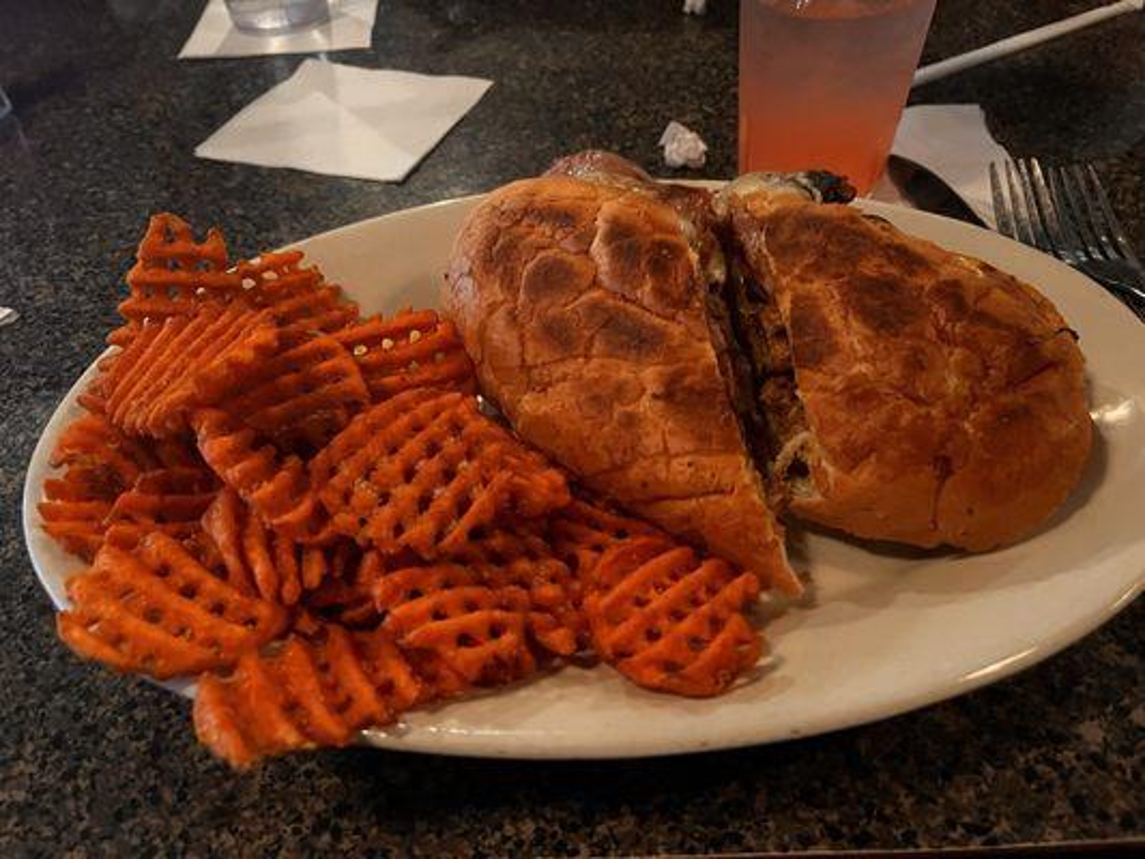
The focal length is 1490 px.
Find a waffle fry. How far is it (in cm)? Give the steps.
Pixel: (428, 475)
Edge pixels: (312, 475), (557, 473)
Apparent size = sqrt((557 - 312)**2 + (475 - 473)**2) = 245 px
Actual size ~ 5.8 cm
Depth = focal length * actual size / apparent size = 1490 * 5.8 / 245 = 35.3 cm
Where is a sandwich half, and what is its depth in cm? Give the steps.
Pixel: (619, 346)
Edge pixels: (516, 183), (787, 591)
Apparent size = sqrt((787 - 516)**2 + (591 - 183)**2) = 490 px
Actual size ~ 12.3 cm
Depth = focal length * actual size / apparent size = 1490 * 12.3 / 490 = 37.4 cm
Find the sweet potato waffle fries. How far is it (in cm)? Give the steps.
Pixel: (344, 518)
Edge pixels: (74, 421), (737, 673)
Apparent size = sqrt((737 - 74)**2 + (673 - 421)**2) = 709 px
Actual size ~ 16.7 cm
Depth = focal length * actual size / apparent size = 1490 * 16.7 / 709 = 35.1 cm
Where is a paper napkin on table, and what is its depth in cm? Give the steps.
Pixel: (346, 121)
Edge pixels: (196, 149), (484, 93)
Apparent size = sqrt((484 - 196)**2 + (149 - 93)**2) = 293 px
Actual size ~ 12.4 cm
Depth = focal length * actual size / apparent size = 1490 * 12.4 / 293 = 63.1 cm
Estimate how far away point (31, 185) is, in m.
0.631
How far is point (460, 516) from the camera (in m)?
0.347
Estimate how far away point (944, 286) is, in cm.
37.0
